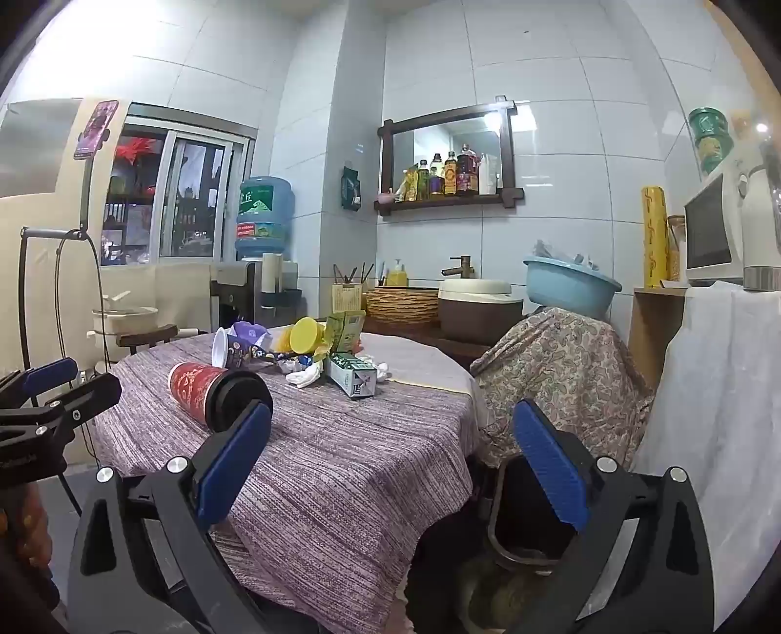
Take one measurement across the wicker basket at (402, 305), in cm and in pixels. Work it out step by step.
Real size ≈ 12.7 cm
Edge pixels: (401, 322), (403, 286)
Apparent size = √((403 - 401)² + (322 - 286)²) = 36 px
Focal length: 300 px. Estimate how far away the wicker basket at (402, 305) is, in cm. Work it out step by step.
Depth = focal length · real size / apparent size = 300 · 12.7 / 36 = 105.8 cm
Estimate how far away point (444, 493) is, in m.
0.32
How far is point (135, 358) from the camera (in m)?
0.51
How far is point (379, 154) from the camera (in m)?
1.54
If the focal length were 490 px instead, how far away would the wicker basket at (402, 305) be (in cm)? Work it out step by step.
Depth = focal length · real size / apparent size = 490 · 12.7 / 36 = 172.9 cm
